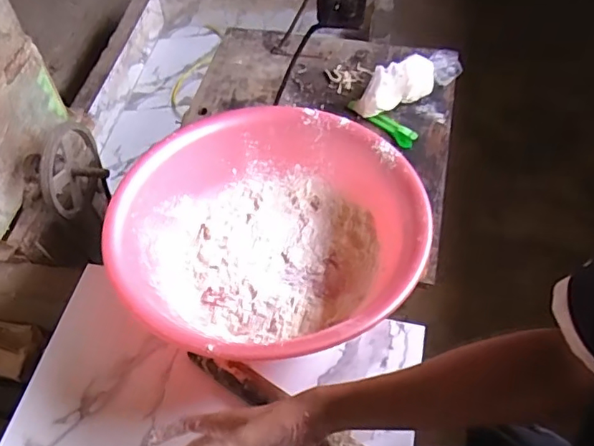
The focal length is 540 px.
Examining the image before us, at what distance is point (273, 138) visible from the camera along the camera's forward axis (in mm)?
861

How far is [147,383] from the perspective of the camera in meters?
0.687

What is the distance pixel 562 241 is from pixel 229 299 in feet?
4.723

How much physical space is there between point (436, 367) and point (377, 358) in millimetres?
239

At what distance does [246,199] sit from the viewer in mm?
870

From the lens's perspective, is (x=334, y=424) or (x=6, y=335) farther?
(x=6, y=335)

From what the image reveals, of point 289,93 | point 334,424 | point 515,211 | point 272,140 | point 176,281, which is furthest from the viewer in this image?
point 515,211

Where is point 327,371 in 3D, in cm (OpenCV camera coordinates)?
(3.9, 19.1, 69.6)

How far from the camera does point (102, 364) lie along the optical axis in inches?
28.27

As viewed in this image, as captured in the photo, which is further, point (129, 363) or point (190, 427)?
point (129, 363)

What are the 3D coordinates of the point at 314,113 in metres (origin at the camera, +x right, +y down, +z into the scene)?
(0.026, -0.165, 0.823)

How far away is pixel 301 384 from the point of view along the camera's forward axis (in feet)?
2.261

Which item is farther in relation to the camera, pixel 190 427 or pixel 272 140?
pixel 272 140

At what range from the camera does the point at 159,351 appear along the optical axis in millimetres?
711

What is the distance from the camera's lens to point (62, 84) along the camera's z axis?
2.404 metres

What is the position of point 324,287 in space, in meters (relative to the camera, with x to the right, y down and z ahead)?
(0.038, 0.090, 0.765)

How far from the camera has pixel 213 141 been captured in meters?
0.833

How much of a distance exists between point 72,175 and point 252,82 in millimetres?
417

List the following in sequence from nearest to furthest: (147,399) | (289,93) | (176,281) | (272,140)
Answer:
(147,399) → (176,281) → (272,140) → (289,93)

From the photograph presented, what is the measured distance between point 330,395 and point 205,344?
0.163m

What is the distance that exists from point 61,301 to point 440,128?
789mm

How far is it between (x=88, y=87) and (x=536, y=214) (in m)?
1.653

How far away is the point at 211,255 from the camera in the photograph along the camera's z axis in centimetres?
79.9
